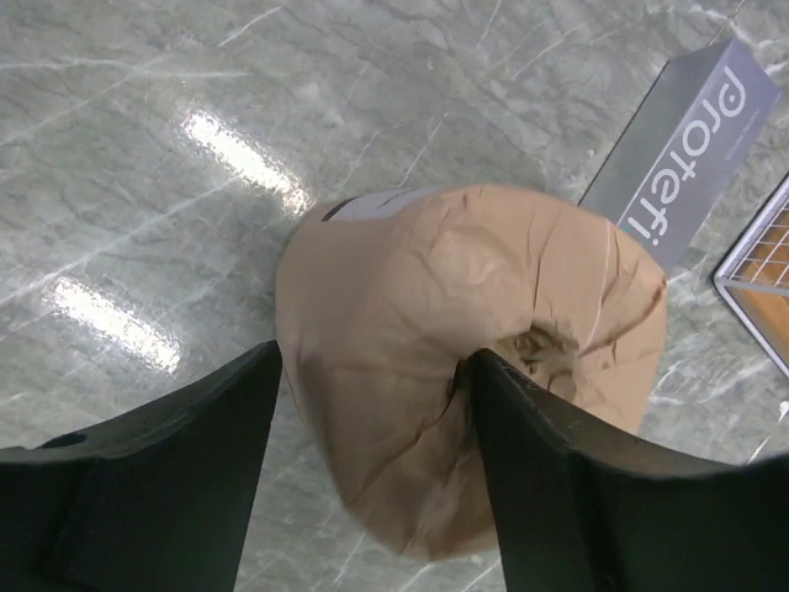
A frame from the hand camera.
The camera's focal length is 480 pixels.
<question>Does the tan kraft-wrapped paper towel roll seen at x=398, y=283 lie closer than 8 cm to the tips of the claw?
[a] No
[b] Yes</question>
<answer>b</answer>
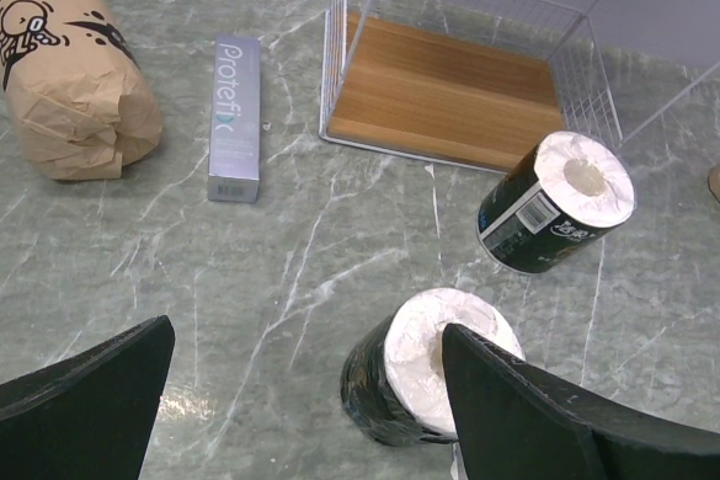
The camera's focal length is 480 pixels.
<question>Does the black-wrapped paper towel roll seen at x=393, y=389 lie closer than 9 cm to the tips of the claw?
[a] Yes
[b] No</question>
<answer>b</answer>
